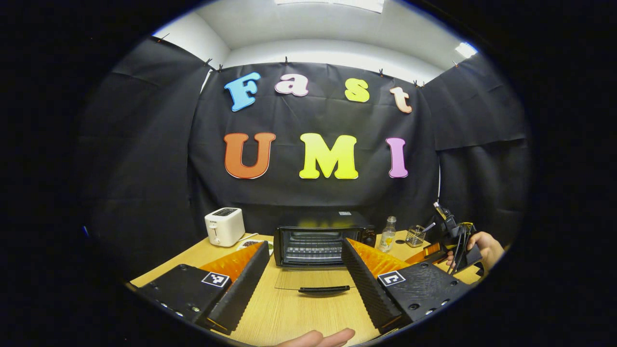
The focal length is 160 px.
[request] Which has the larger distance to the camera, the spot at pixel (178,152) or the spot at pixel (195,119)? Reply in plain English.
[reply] Comparing how far the spot at pixel (178,152) and the spot at pixel (195,119) are from the camera, the farther is the spot at pixel (195,119).
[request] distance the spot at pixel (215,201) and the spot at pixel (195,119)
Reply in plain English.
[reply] The straight-line distance between the spot at pixel (215,201) and the spot at pixel (195,119) is 608 millimeters.
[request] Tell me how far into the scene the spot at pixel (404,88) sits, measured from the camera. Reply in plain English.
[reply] The spot at pixel (404,88) is at a depth of 859 millimeters.
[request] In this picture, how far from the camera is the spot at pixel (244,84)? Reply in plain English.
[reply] The spot at pixel (244,84) sits 834 millimeters from the camera.
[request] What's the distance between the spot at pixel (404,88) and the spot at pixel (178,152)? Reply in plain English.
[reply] The Euclidean distance from the spot at pixel (404,88) to the spot at pixel (178,152) measures 1662 millimeters.
